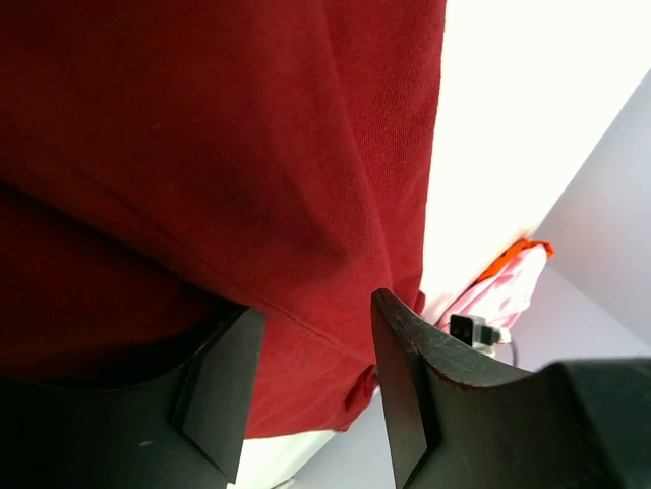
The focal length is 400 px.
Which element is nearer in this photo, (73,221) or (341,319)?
(73,221)

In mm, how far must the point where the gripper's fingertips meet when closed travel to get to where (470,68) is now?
105

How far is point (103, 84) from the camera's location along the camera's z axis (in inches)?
2.63

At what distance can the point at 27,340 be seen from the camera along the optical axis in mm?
89

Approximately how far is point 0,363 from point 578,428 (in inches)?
4.31

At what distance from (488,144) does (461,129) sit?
0.170ft

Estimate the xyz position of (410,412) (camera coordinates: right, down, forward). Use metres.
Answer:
(0.016, 0.031, 0.076)

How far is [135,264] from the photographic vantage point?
10.1cm

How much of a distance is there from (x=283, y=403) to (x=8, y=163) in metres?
0.243

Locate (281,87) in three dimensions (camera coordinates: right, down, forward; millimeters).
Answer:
(-11, -37, 90)

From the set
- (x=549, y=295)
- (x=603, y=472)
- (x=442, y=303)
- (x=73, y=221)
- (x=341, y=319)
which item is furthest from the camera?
(x=549, y=295)

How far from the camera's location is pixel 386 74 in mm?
118

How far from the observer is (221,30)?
72mm

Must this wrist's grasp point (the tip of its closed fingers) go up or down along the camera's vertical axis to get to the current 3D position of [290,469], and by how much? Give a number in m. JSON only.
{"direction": "down", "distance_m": 0.352}

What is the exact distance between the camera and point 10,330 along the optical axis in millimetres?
85

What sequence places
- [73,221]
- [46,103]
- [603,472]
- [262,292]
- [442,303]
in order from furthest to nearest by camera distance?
[442,303] → [262,292] → [73,221] → [46,103] → [603,472]

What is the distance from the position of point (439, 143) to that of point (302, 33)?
0.360ft

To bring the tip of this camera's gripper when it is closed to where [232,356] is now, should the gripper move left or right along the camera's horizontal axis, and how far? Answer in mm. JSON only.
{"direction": "left", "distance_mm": 21}

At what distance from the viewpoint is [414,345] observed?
0.090 m

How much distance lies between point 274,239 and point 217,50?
6.3 centimetres

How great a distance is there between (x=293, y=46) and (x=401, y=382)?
0.248ft

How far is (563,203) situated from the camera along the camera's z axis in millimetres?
737

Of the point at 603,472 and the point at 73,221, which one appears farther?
the point at 73,221

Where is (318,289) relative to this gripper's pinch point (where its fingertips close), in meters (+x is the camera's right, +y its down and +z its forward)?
(0.002, 0.000, 0.017)

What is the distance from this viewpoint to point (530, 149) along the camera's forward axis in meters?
0.302

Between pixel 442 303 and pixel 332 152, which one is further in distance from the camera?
pixel 442 303

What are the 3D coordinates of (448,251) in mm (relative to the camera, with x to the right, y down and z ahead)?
(104, 1, 347)
